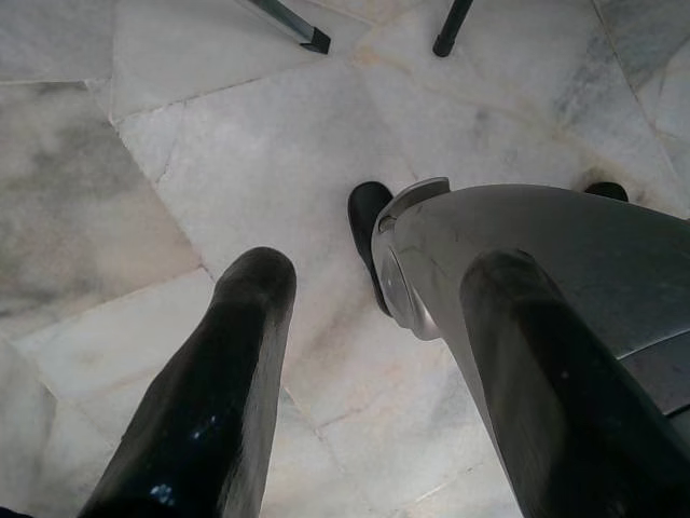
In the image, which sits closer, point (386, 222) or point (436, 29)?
point (386, 222)

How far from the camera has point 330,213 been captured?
1.932 feet

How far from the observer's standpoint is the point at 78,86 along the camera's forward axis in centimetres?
55.1

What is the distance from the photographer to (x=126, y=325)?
605mm

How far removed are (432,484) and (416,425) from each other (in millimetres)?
102

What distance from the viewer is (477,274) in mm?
95

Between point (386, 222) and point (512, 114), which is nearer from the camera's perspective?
point (386, 222)

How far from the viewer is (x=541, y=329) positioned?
7.0cm

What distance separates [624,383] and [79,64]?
2.200 feet

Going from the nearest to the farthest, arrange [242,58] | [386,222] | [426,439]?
1. [386,222]
2. [242,58]
3. [426,439]

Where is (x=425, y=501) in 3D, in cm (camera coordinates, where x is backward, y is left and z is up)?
(-66.7, -12.2, -37.1)

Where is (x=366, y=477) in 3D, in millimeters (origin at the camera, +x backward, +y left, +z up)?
(-657, -30, -329)

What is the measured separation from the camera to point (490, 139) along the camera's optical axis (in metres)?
0.58

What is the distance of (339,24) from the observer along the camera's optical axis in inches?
21.53

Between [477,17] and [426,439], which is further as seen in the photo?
[426,439]

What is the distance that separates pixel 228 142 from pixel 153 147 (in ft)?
0.32

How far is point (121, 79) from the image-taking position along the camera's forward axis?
0.55 metres

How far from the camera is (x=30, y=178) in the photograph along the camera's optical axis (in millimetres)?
571

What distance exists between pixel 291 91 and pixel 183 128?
14.9 centimetres

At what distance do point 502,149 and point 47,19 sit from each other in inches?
23.75

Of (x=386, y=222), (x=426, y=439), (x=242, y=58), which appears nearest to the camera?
(x=386, y=222)

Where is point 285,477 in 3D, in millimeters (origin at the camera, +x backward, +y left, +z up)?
(-652, 92, -327)

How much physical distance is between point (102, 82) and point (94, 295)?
282 mm
